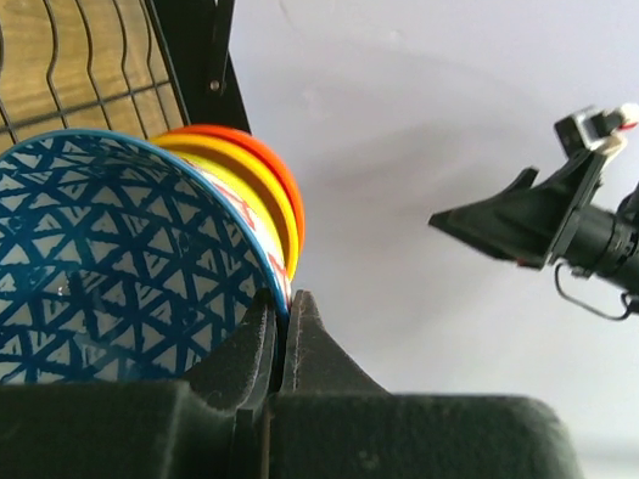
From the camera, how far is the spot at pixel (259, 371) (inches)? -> 3.4 in.
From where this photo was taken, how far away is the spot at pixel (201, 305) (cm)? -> 17.7 cm.
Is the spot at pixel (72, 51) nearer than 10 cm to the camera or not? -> No.
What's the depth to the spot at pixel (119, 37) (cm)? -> 29.8 cm.
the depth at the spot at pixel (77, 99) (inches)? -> 10.4 in.
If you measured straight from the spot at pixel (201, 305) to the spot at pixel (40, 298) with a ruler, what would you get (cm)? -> 5.9 cm.
